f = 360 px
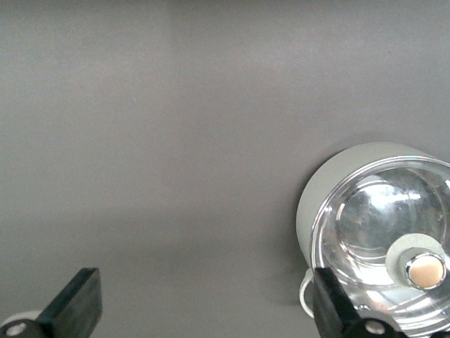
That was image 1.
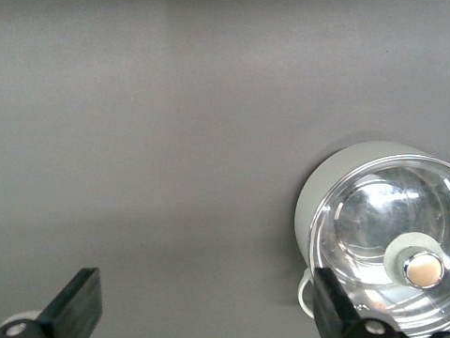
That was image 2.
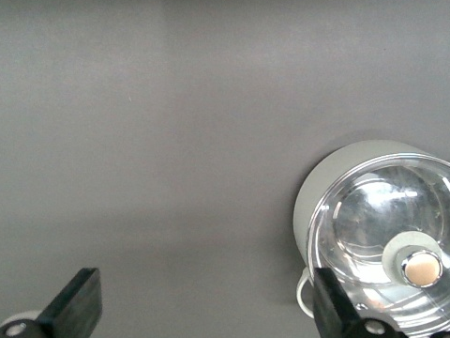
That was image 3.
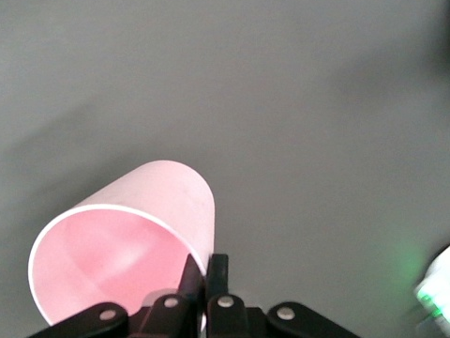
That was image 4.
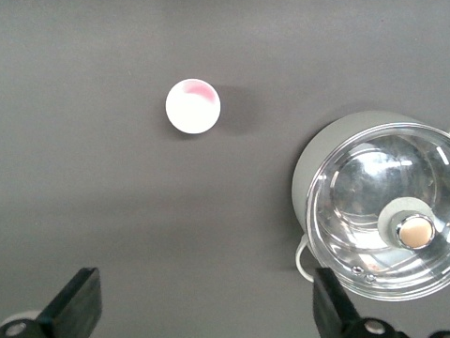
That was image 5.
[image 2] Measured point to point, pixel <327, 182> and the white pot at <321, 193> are two centimetres apart.
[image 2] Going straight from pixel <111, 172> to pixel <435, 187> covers forty-nine centimetres.
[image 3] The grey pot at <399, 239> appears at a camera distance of forty-three centimetres.
